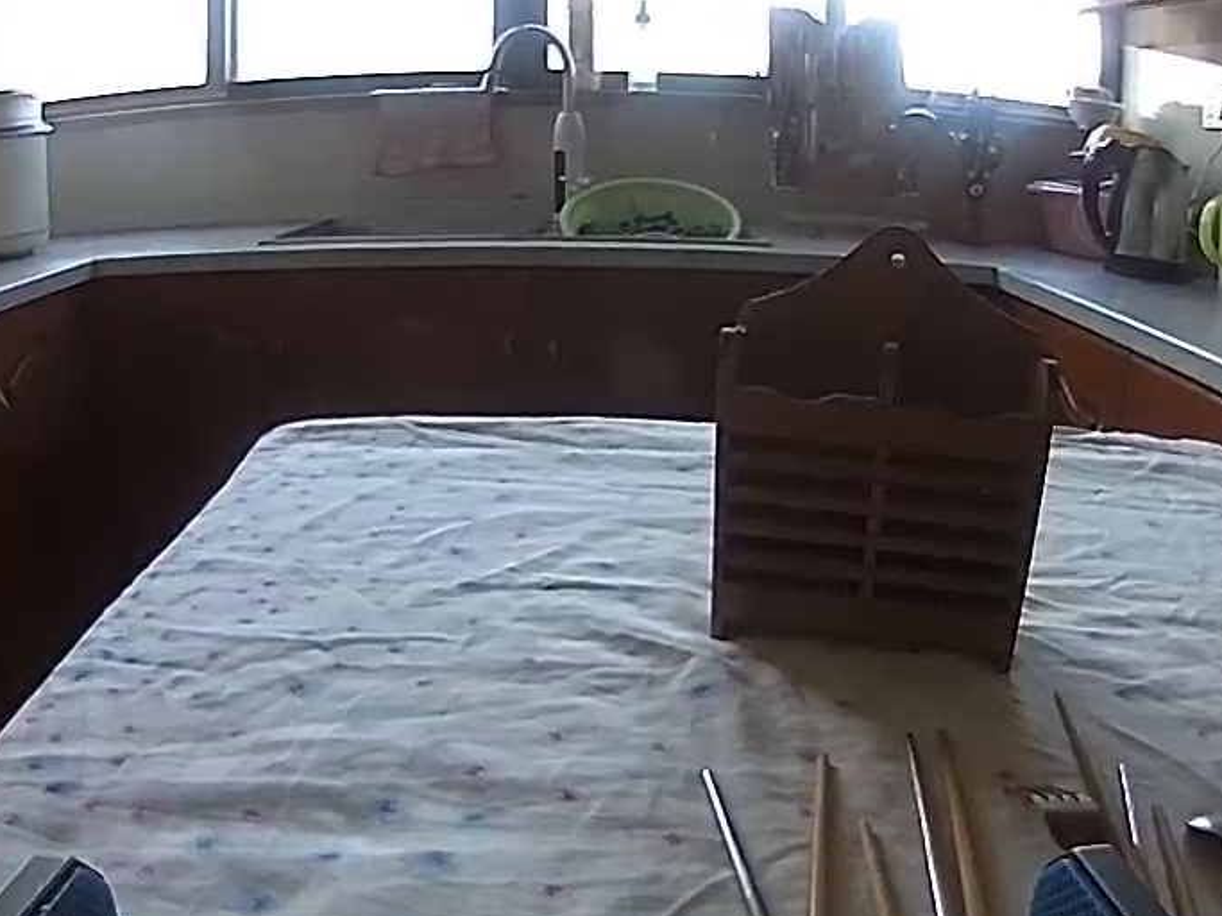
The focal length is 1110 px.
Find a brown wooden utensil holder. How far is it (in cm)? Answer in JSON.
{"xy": [882, 412], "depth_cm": 45.0}
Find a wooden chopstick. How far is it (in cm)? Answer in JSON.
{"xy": [822, 784], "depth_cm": 38.2}
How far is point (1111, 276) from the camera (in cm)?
156.1
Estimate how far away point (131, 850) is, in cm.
33.9
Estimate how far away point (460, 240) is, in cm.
164.0
